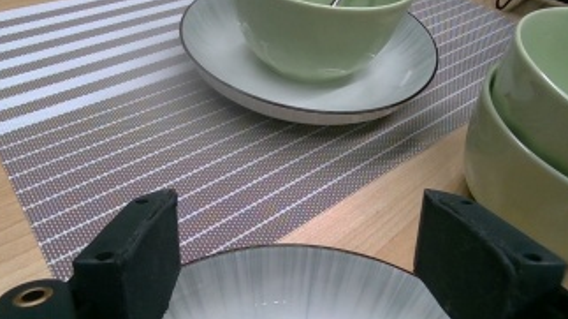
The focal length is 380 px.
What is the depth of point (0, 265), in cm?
17.5
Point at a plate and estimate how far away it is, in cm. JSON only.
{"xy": [350, 101], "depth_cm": 26.1}
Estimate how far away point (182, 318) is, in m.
0.141
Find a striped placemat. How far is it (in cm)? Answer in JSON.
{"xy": [109, 127], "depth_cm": 23.7}
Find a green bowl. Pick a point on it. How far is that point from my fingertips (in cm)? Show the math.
Where the fingertips would meet: pixel (295, 219), depth ≈ 11.4 cm
Green bowl: pixel (315, 39), depth ≈ 22.0 cm
Ahead = object depth − fingertip depth = 22.0 − 11.4 = 10.6 cm
Right of the fingertips ≈ 2.1 cm
Down from the fingertips ≈ -9.7 cm
Total distance = √(ahead² + right² + down²) = √(10.6² + 2.1² + (-9.7)²) = 14.5 cm
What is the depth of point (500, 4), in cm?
39.8
